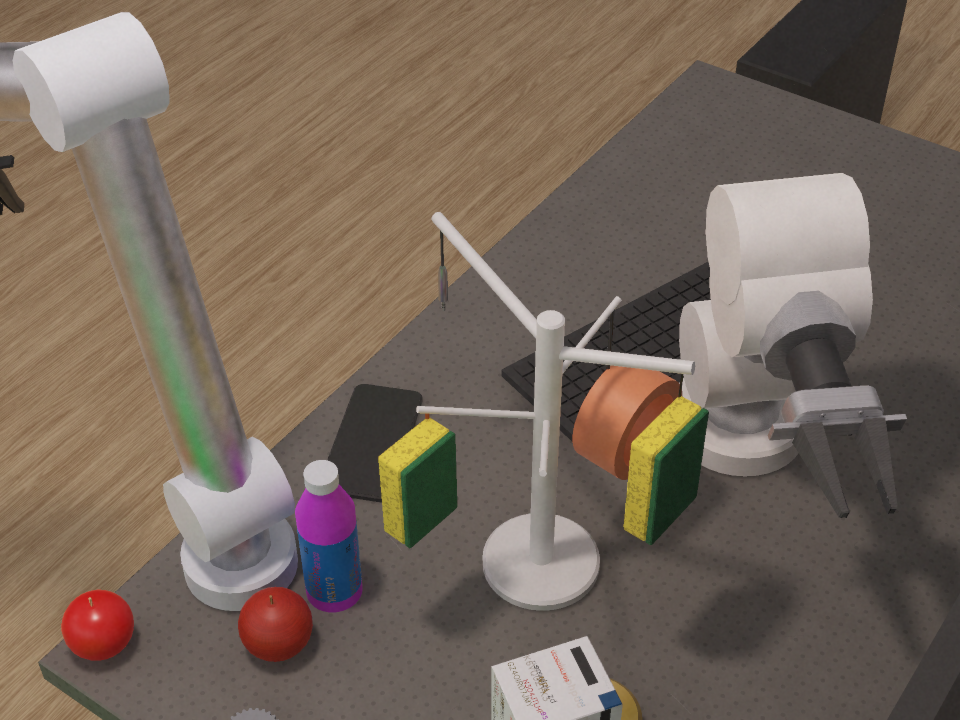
Q1. Pixel (x=528, y=426) is less than 2.5 metres from camera, true? Yes or no?
A1. yes

Q2. How far away does the sponge seen at (x=418, y=481) sit from the point where this was shot? Reply in plain English.
A2. Measured from the camera, the sponge seen at (x=418, y=481) is 1.21 metres away.

Q3. Could you work out the distance between the sponge seen at (x=418, y=481) and the bottle seen at (x=328, y=540)? Reply in plain English.
A3. Between the sponge seen at (x=418, y=481) and the bottle seen at (x=328, y=540), the distance is 0.14 metres.

Q4. The bottle seen at (x=328, y=540) is how far from the camera? Reply in plain English.
A4. From where the picture was taken, the bottle seen at (x=328, y=540) is about 1.30 metres away.

Q5. distance camera pixel (x=463, y=639)
Reply in plain English.
A5. The depth of pixel (x=463, y=639) is 1.35 metres.

Q6. Does pixel (x=394, y=440) lie beyond 2 metres of the camera? Yes or no?
A6. no

Q7. Which has the larger depth value, pixel (x=671, y=426) or pixel (x=496, y=581)? Reply in plain English.
A7. Between pixel (x=671, y=426) and pixel (x=496, y=581), the one lying at greater depth is pixel (x=496, y=581).

